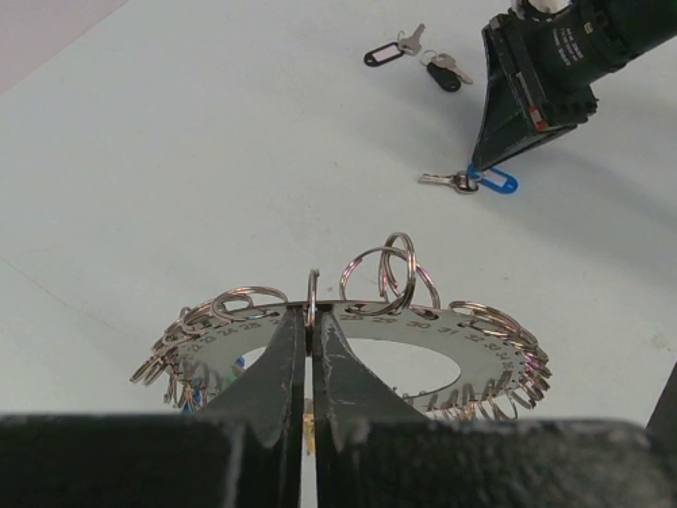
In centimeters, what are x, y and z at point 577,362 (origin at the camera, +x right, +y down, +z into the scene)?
(17.8, 8.1, 39.9)

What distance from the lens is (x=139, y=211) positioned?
482 mm

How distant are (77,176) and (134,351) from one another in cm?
20.4

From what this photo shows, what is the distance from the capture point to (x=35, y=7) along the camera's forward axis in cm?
55.8

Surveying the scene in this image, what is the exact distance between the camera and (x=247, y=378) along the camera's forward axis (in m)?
0.095

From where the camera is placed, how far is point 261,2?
24.88 inches

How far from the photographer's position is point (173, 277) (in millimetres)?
446

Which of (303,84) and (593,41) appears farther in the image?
(303,84)

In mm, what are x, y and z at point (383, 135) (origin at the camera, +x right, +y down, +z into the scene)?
(43, -115, 519)

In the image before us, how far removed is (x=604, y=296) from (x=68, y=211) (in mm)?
475

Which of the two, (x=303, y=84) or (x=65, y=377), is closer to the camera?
(x=65, y=377)

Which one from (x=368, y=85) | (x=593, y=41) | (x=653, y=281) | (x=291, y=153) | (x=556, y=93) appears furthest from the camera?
(x=368, y=85)

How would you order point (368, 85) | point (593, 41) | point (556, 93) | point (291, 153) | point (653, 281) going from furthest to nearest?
point (368, 85) → point (291, 153) → point (653, 281) → point (556, 93) → point (593, 41)

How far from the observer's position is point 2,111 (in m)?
0.554

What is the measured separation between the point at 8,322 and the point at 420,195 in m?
0.372

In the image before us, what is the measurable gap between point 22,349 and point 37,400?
0.049 meters

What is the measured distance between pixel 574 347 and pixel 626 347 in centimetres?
3.8

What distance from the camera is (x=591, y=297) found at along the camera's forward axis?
42.6 cm

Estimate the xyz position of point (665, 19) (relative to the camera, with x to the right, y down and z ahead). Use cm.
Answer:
(20.4, -14.6, 33.7)

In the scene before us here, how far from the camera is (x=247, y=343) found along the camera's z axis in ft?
0.543

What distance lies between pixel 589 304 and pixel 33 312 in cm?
45.6

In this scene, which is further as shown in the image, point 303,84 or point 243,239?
point 303,84

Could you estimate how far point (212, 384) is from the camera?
0.605 ft
